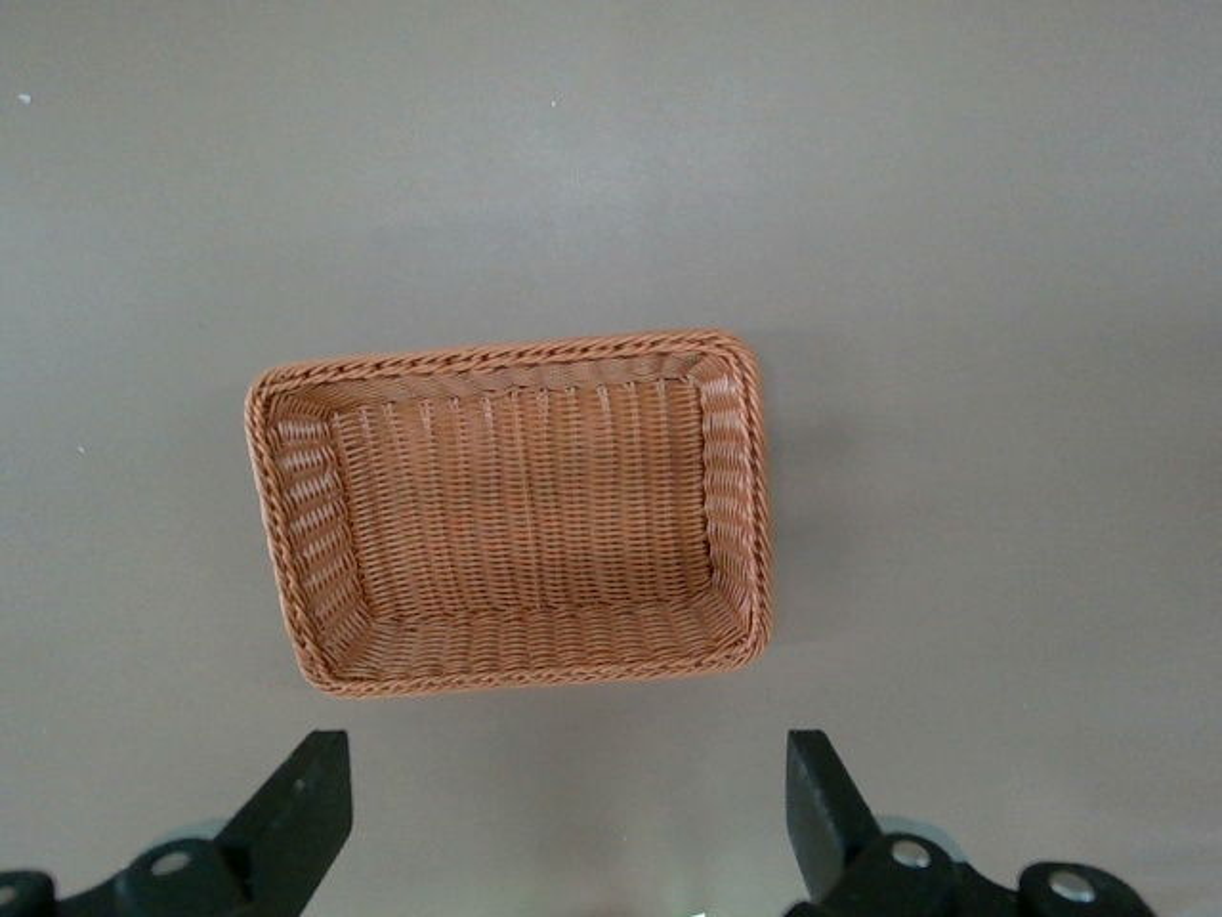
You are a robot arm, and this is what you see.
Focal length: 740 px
The breadth of the brown basket at x=524, y=514 is about 23.8cm.
The span of the brown basket at x=524, y=514 along its longest direction is 34.0cm.
